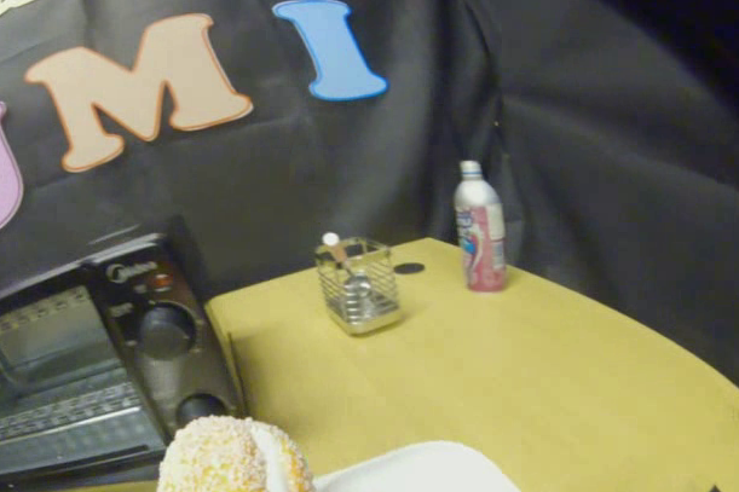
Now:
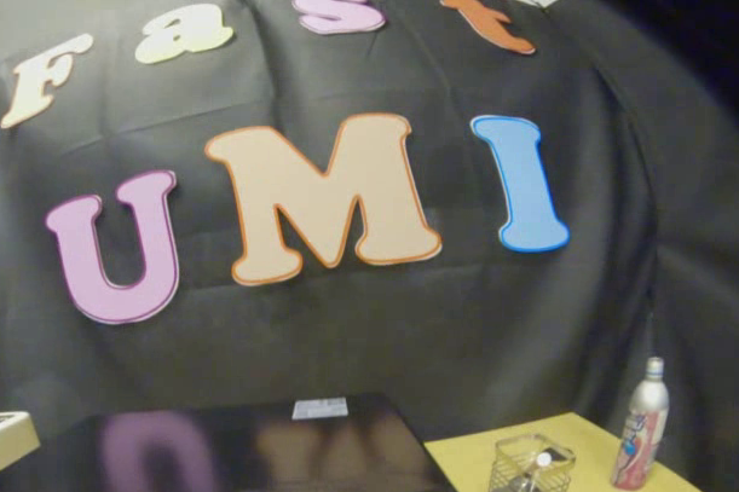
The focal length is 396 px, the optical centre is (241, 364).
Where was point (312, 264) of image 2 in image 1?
[133, 141]
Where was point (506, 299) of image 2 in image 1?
[328, 142]
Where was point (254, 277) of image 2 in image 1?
[83, 163]
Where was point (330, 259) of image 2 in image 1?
[148, 134]
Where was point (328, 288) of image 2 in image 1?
[152, 159]
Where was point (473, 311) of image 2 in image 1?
[293, 157]
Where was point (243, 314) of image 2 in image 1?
[84, 199]
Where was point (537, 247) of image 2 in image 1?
[352, 95]
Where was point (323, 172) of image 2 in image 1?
[131, 69]
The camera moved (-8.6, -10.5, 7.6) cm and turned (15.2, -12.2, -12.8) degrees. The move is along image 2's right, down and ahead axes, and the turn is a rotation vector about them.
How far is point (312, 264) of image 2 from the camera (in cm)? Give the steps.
Same point in image 1: (133, 141)
Lens distortion: too large to triangulate
Estimated depth ≈ 60.7 cm
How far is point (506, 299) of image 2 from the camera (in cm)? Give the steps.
Same point in image 1: (328, 142)
Lens distortion: too large to triangulate
Estimated depth ≈ 55.6 cm
